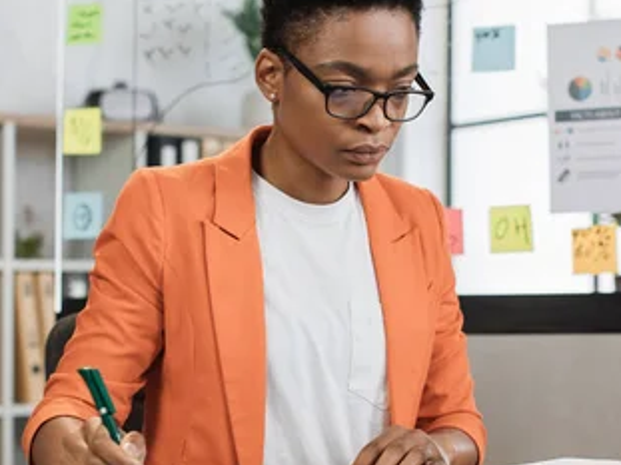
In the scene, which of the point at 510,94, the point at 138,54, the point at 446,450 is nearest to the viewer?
the point at 446,450

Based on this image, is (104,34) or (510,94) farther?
(104,34)

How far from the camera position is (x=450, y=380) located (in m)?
1.90

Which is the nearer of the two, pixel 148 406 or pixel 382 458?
pixel 382 458

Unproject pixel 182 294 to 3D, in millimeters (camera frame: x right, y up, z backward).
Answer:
(-168, -82, -1765)

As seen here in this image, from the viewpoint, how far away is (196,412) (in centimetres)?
176

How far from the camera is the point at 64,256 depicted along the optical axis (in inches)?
138

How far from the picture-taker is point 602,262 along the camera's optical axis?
258 centimetres

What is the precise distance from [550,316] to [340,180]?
2.78ft

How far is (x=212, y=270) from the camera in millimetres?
1759

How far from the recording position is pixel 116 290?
68.7 inches

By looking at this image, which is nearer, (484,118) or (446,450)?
(446,450)

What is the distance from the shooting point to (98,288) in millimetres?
1755

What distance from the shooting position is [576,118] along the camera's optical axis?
259cm

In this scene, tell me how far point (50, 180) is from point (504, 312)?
2.08 m

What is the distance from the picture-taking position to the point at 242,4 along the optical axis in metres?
3.28

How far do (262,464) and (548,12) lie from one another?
1270mm

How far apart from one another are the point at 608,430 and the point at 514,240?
0.44 metres

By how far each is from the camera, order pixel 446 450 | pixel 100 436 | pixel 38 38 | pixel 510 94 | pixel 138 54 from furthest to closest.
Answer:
pixel 38 38 → pixel 138 54 → pixel 510 94 → pixel 446 450 → pixel 100 436

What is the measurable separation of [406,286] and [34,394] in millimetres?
2297

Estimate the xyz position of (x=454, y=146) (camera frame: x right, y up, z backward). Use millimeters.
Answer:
(305, 182, -2814)

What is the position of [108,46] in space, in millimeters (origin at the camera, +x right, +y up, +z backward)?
(-525, 484, -3487)

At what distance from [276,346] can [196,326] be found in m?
0.12
